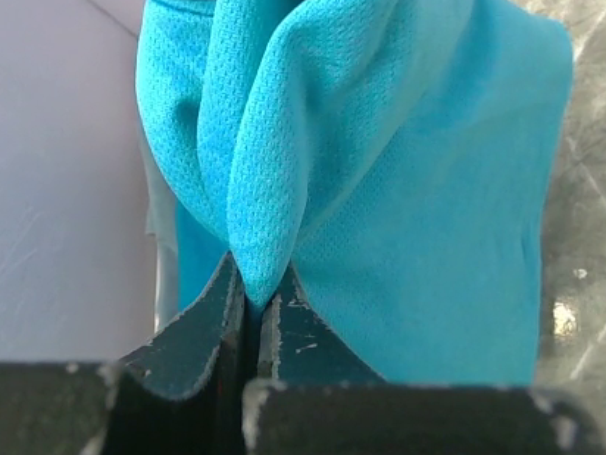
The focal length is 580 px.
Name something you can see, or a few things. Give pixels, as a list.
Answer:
- shirt (424, 181)

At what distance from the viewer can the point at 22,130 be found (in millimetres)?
447

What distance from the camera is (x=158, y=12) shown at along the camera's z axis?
12.8cm

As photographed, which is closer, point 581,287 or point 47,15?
point 581,287

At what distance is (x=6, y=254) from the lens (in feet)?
1.378

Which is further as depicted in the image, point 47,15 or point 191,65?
point 47,15

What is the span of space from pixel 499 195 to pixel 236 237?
0.152 metres

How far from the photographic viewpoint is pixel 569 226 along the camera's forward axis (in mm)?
387

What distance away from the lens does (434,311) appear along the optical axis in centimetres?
20.3

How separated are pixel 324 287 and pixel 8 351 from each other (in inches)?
13.41

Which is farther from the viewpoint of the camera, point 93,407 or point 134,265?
point 134,265

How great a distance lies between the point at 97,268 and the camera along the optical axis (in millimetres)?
502

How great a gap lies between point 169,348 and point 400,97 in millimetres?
84

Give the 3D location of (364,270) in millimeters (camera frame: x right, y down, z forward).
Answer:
(18, 12, 171)

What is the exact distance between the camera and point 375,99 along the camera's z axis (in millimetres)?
133

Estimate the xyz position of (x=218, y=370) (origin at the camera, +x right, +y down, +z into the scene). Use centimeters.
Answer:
(-1.1, 1.9, 7.7)

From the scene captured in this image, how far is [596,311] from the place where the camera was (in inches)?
14.63

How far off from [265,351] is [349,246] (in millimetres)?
81
